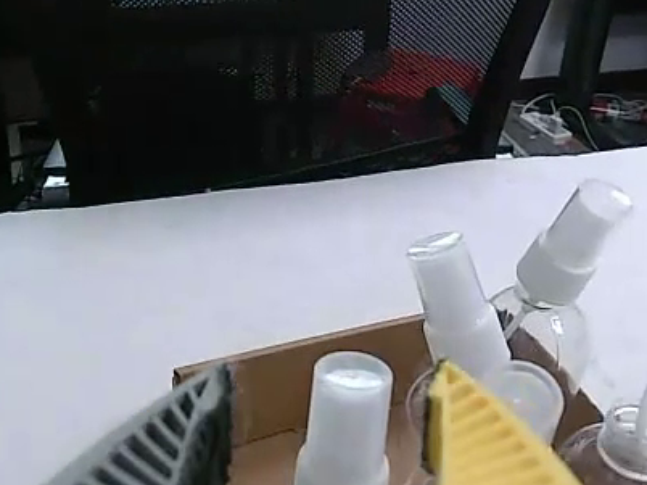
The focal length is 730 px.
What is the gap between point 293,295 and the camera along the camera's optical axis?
0.393 m

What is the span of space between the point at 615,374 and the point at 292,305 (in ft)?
0.528

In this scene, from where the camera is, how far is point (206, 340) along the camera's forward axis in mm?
361

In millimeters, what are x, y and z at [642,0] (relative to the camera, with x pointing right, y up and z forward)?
(878, 667, 2064)

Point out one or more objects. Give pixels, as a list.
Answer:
- open bottle (634, 479)

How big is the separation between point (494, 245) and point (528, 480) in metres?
0.342

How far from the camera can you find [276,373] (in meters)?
0.313

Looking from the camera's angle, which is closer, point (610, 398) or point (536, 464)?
point (536, 464)

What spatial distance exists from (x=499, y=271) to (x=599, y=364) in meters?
0.077

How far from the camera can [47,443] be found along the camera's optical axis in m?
0.308

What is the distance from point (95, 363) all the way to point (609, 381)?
24.5cm

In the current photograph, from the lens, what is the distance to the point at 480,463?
0.352 feet

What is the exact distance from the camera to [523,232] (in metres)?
0.449

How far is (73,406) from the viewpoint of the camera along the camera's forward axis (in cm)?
32.4

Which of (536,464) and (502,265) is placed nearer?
(536,464)

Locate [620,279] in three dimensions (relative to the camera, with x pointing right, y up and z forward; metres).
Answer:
(0.163, -0.020, 0.416)

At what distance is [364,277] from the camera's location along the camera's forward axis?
40.9 centimetres
